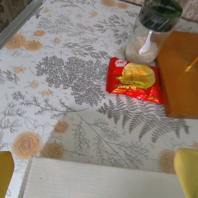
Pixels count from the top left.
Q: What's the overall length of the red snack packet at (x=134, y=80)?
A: 0.096 m
